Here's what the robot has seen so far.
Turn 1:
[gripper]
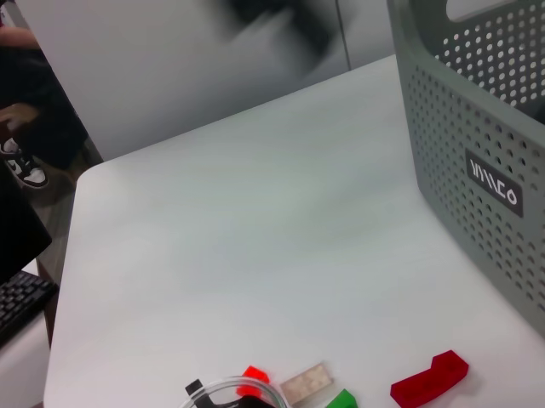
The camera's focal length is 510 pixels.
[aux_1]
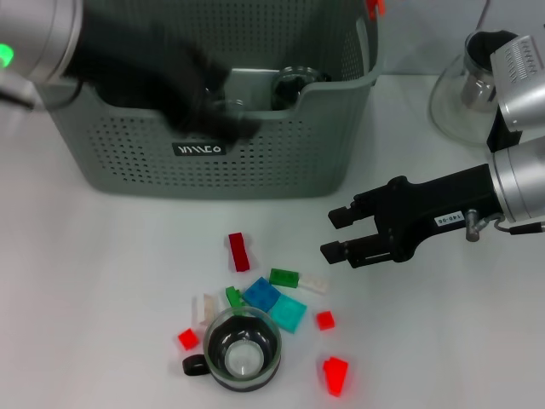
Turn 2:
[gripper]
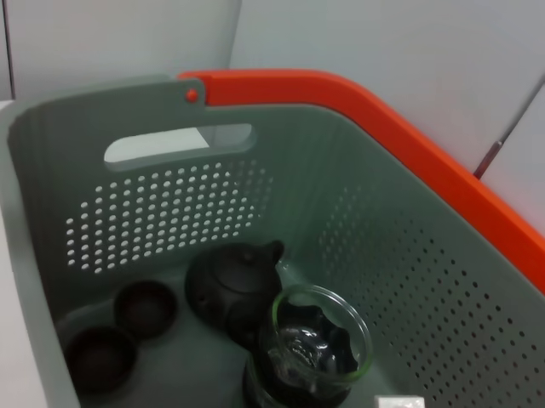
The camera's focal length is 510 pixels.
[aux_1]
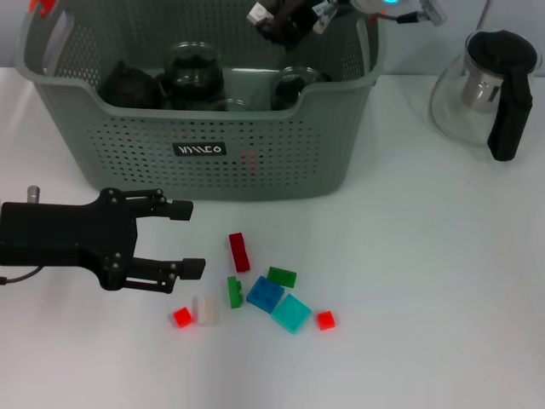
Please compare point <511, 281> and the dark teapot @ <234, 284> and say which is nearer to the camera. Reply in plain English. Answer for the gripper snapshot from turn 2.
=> Point <511, 281> is in front.
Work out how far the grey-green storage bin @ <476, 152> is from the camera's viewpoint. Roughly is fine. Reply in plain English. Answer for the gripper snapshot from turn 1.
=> I'd say 31 cm.
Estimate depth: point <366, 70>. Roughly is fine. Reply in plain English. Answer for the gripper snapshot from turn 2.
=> Estimated at 43 cm.
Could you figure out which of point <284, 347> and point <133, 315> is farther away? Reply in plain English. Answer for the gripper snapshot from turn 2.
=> Looks like point <133, 315>.
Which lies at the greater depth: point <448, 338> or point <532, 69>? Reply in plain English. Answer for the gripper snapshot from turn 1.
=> Point <532, 69> is more distant.
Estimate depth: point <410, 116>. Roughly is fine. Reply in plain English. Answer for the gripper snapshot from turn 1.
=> I'd estimate 40 cm.
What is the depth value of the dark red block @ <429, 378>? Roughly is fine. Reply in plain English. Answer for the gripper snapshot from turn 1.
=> Looks like 32 cm.
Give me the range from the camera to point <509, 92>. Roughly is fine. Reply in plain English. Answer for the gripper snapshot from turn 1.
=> 47 cm, roughly.
